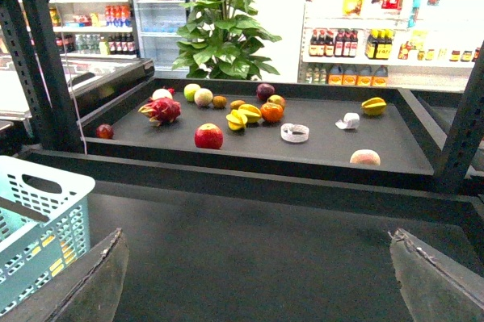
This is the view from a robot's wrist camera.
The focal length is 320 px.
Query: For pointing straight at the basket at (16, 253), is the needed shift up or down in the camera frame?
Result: Down, in the camera frame.
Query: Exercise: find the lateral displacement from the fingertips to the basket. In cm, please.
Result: Just about 28.5 cm left.
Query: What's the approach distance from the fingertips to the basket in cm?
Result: Approximately 22.9 cm.
